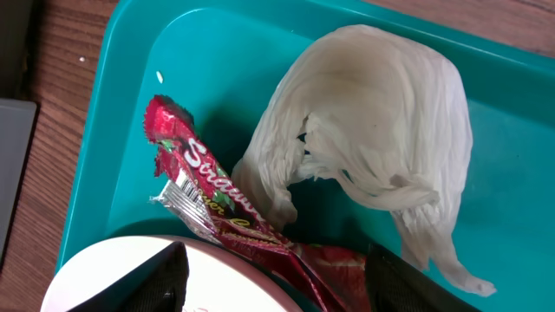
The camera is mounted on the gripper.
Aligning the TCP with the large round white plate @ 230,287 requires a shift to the left.
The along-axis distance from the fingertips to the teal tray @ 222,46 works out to 68 mm.
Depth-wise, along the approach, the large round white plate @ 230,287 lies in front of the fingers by 22 mm.
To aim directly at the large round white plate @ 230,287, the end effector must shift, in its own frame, down.
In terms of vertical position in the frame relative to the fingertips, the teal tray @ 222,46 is further up.
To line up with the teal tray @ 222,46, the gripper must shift left.
